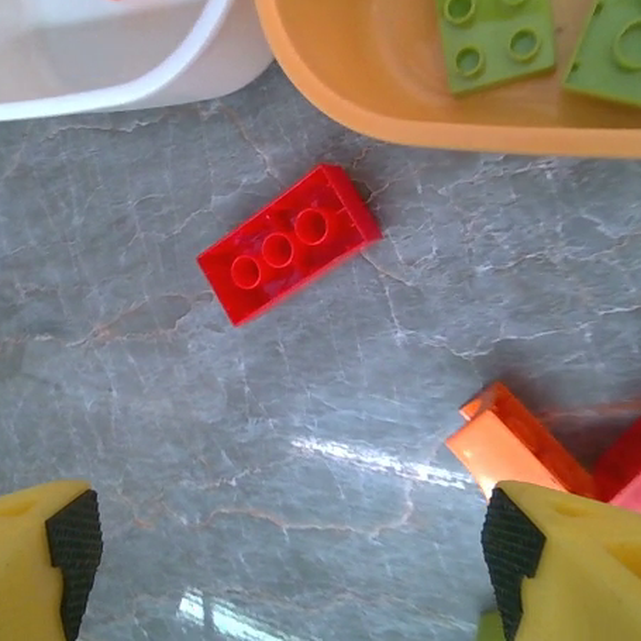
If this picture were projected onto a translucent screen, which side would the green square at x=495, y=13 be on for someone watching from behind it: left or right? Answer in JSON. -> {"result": "left"}
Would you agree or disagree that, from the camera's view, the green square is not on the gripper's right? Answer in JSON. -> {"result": "disagree"}
